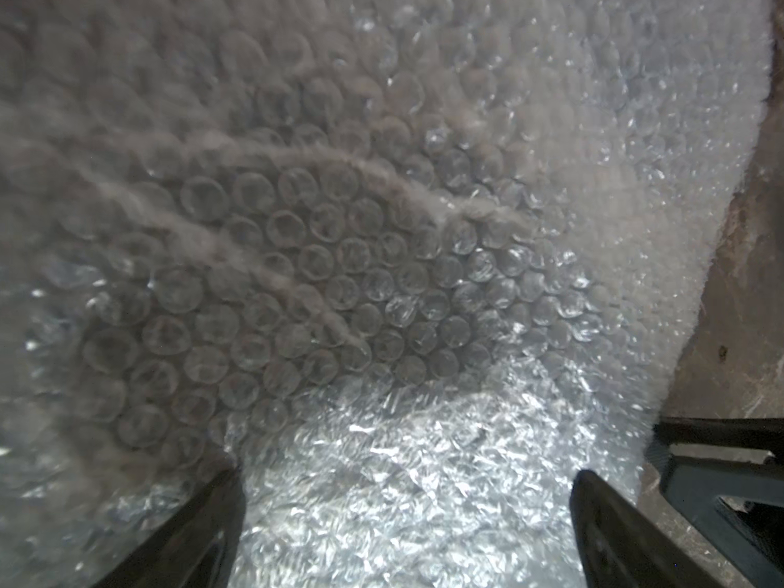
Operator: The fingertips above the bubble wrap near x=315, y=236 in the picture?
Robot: No.
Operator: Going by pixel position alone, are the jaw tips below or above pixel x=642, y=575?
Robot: Above.
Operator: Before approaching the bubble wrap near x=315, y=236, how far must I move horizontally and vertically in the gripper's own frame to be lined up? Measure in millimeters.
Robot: Left: 25 millimeters / up: 58 millimeters.
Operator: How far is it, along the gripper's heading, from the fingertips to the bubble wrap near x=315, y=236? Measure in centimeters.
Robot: 3.0 centimeters.
